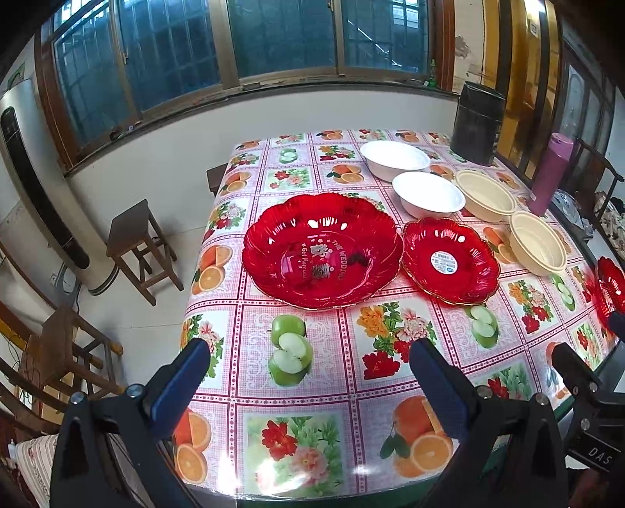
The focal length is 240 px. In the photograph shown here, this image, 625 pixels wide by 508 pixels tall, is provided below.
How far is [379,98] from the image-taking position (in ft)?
3.62

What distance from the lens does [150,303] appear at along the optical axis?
120.9 cm

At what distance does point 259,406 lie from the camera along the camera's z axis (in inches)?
9.02

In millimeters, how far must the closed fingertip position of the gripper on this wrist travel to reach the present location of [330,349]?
152

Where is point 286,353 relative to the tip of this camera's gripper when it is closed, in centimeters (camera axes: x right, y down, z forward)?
(-2.5, 6.3, 13.8)

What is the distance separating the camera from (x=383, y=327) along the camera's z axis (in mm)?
280

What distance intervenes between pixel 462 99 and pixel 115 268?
2.19 meters

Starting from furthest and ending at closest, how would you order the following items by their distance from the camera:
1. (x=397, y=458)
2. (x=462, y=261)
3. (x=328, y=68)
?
(x=328, y=68)
(x=462, y=261)
(x=397, y=458)

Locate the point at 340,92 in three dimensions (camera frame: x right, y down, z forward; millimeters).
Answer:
(179, -980, 1061)

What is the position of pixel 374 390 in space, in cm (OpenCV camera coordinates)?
(7.2, 13.3, 23.2)

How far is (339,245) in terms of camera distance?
357 mm

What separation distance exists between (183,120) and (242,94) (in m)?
0.36

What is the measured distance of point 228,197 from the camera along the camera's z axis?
48.9 centimetres

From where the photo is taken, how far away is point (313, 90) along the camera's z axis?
1053mm

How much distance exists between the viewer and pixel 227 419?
21.7 cm

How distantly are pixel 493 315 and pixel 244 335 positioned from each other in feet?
1.18

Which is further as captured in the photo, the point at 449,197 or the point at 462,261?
the point at 449,197

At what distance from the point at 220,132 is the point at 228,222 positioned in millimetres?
1041

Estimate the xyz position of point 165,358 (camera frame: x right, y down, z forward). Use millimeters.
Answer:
(-740, 462, 1026)

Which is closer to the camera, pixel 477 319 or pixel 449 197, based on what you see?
pixel 477 319

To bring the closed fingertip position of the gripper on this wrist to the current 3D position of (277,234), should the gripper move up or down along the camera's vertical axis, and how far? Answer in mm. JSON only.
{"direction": "up", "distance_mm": 86}

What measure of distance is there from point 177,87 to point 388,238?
1.57m

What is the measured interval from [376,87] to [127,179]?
1.65m

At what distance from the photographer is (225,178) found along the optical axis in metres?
0.56

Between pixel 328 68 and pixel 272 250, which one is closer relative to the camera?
pixel 272 250

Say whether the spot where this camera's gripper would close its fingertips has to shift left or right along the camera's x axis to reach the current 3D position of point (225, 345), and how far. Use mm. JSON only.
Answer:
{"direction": "left", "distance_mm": 103}

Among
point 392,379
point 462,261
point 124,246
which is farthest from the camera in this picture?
point 124,246
